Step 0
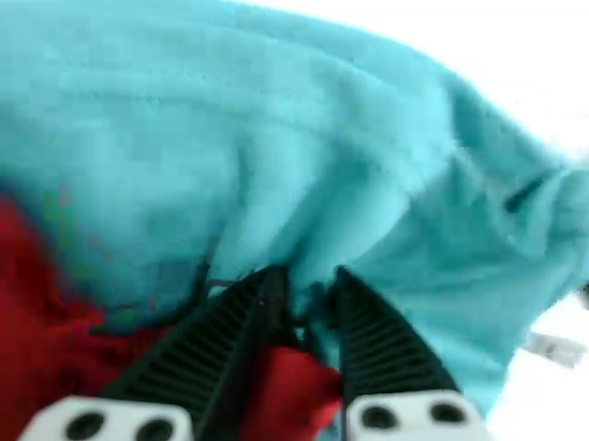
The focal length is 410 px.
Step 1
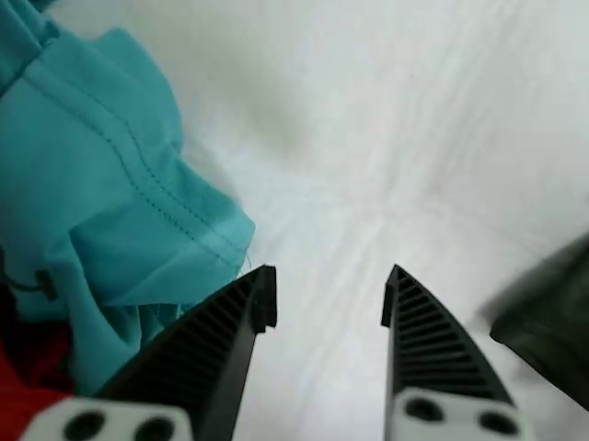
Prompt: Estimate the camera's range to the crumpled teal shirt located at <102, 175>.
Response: 0.115 m

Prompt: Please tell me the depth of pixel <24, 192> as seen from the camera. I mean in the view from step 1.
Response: 0.107 m

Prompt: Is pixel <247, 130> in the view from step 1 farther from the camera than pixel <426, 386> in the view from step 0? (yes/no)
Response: yes

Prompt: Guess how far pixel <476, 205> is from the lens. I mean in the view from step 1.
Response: 0.166 m

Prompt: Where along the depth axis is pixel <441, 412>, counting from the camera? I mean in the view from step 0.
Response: 0.076 m

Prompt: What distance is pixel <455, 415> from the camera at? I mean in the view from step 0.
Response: 0.075 m

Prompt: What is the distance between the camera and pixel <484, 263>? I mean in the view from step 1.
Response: 0.177 m

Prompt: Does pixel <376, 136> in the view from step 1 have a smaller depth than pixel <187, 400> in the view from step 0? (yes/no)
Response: no

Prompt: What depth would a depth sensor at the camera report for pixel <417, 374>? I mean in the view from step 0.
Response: 0.086 m

